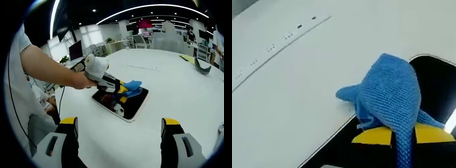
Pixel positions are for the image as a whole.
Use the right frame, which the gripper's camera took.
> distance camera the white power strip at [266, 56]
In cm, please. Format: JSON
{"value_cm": 29}
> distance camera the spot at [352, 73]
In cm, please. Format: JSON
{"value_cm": 20}
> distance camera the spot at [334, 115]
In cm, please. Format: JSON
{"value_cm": 17}
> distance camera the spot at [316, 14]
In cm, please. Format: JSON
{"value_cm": 34}
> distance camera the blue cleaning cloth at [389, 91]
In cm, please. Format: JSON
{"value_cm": 12}
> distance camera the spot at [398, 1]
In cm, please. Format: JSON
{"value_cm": 27}
